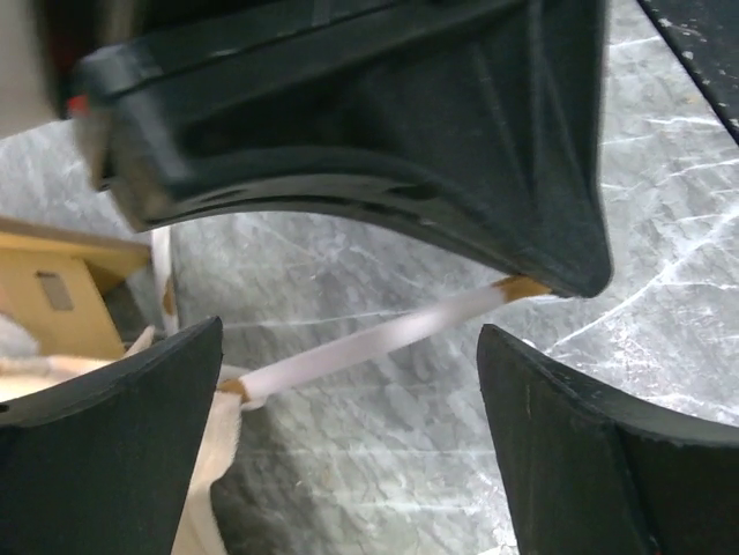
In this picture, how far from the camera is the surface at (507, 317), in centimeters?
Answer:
about 23.7 cm
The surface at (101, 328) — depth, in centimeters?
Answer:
about 22.7 cm
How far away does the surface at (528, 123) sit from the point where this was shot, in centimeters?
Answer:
about 9.8 cm
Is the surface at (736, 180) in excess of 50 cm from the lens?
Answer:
nope
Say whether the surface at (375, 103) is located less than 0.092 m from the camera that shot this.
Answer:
yep
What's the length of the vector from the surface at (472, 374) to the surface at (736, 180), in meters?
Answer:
about 0.159 m
